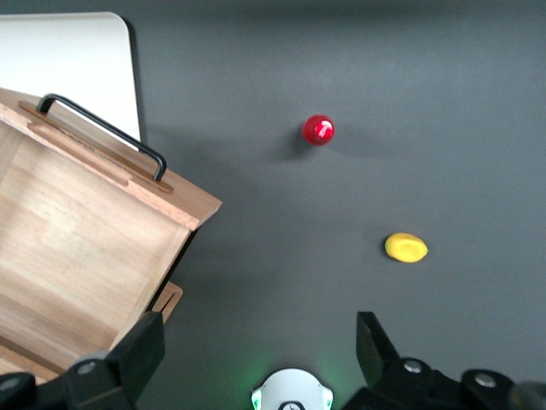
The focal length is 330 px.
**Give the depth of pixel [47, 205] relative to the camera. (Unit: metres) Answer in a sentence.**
Relative to the camera, pixel [47, 205] sits at a depth of 0.476m.

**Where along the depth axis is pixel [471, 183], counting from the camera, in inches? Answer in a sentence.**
The range from the camera to pixel [471, 183] is 26.4in.

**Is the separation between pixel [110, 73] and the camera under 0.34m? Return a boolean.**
false

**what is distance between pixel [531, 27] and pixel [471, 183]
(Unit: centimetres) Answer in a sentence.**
The direct distance between pixel [531, 27] and pixel [471, 183] works out to 30.0cm.

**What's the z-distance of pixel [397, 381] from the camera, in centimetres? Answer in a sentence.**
The camera sees pixel [397, 381] at a depth of 9.0cm.

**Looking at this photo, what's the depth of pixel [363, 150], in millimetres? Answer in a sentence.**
The depth of pixel [363, 150] is 659mm.

